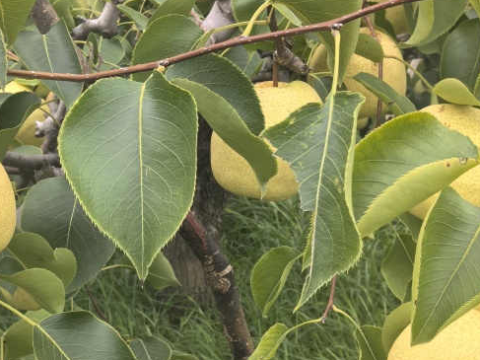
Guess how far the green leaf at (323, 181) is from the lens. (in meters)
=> 0.568 meters.
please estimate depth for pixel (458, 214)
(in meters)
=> 0.583 meters.
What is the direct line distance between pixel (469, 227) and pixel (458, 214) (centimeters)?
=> 0.9 centimeters.
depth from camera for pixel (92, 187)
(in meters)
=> 0.540 meters.
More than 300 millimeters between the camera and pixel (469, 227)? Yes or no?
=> Yes.
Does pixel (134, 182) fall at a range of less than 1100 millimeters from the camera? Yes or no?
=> Yes.
